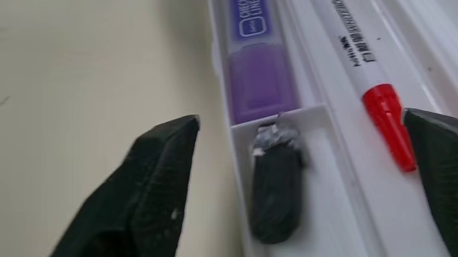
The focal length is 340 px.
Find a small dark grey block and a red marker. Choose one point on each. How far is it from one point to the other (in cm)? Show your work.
Small dark grey block: at (276, 183), depth ≈ 11.5 cm
Red marker: at (351, 59), depth ≈ 15.1 cm
Offset in the image plane ≈ 5.7 cm
Depth offset = 15.1 - 11.5 = 3.6 cm
Straight-line distance = sqrt(offset in the image plane^2 + depth offset^2) = sqrt(5.7^2 + 3.6^2) = 6.7 cm
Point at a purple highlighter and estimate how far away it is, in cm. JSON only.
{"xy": [252, 37], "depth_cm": 15.5}
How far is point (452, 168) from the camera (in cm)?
7.6
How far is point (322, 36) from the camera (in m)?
0.173
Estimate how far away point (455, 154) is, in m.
0.075
